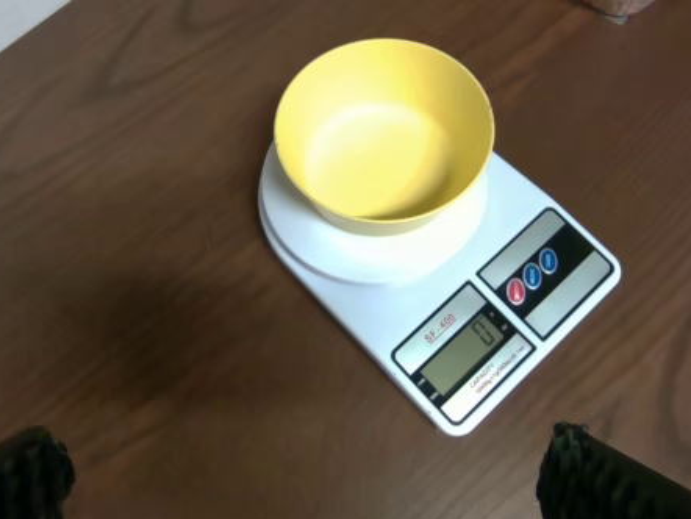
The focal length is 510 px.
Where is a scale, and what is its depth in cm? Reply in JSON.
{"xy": [458, 296], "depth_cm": 30.4}
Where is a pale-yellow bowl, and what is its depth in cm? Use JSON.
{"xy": [383, 125], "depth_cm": 32.4}
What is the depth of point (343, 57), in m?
0.30
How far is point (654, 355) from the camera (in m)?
0.30
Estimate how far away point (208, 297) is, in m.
0.34
